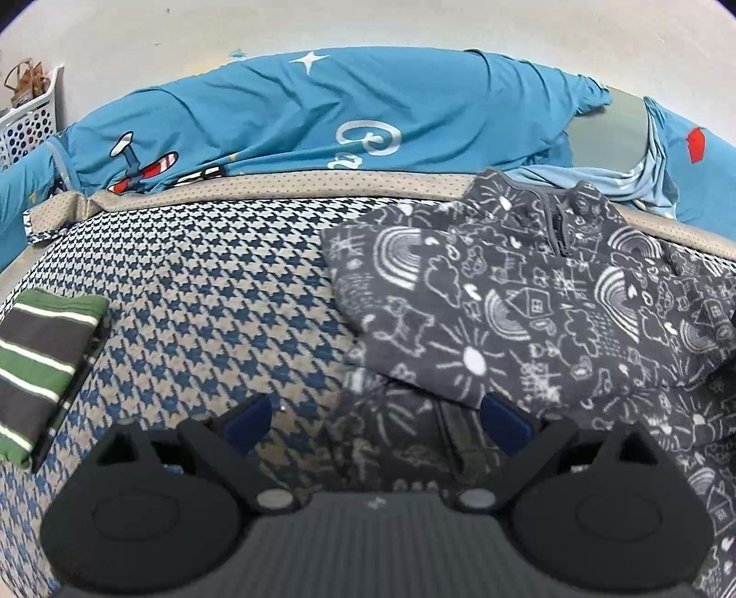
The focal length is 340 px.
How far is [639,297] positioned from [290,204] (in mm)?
369

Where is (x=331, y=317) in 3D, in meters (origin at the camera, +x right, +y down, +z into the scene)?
(-0.033, 0.000, 0.252)

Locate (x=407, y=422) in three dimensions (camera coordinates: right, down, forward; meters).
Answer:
(0.017, 0.057, 0.179)

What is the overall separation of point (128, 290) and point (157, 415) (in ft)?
0.542

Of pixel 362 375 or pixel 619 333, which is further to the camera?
pixel 619 333

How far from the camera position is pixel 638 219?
0.322m

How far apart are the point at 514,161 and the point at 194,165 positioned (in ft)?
1.356

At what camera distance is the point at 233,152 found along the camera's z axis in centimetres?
37.9

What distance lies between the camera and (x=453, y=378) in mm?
177

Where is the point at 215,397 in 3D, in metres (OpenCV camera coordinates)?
(-0.108, 0.054, 0.208)

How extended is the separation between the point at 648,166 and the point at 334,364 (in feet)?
1.436

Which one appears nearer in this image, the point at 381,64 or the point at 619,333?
the point at 619,333

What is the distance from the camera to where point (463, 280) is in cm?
23.4

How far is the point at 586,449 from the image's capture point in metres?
0.082

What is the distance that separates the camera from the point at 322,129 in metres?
0.367

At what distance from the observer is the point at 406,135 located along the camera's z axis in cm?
35.4

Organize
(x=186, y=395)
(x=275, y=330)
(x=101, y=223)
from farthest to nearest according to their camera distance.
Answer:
1. (x=101, y=223)
2. (x=275, y=330)
3. (x=186, y=395)

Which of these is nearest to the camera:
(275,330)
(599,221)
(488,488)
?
(488,488)

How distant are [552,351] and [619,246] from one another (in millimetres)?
178

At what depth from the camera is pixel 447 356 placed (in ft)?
0.600

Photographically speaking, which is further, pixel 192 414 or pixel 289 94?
pixel 289 94

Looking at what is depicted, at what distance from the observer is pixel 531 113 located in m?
0.314

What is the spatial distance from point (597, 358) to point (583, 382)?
2.1 centimetres
